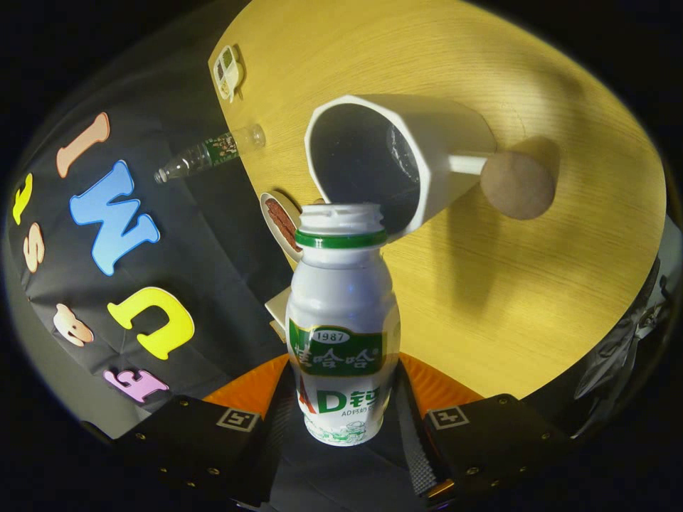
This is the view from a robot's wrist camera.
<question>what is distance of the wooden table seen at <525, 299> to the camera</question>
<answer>0.153 m.</answer>
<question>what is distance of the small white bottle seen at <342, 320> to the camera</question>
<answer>0.086 m.</answer>
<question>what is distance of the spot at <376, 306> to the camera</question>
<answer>0.090 m.</answer>
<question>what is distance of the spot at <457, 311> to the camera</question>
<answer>0.238 m.</answer>
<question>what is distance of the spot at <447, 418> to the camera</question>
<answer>0.058 m.</answer>
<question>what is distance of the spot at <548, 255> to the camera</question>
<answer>0.120 m.</answer>
